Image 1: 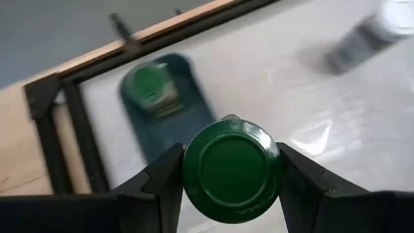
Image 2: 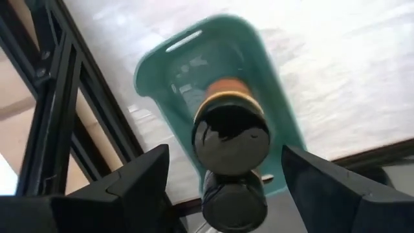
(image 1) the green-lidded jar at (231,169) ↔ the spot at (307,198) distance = 2.9 cm
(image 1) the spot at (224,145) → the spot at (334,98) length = 29.1 cm
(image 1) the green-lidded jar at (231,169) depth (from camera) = 8.6 cm
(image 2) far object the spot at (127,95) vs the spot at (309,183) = the spot at (127,95)
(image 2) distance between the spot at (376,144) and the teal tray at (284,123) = 13.0 cm
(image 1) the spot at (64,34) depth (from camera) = 136.8 cm
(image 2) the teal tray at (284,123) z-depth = 18.5 cm
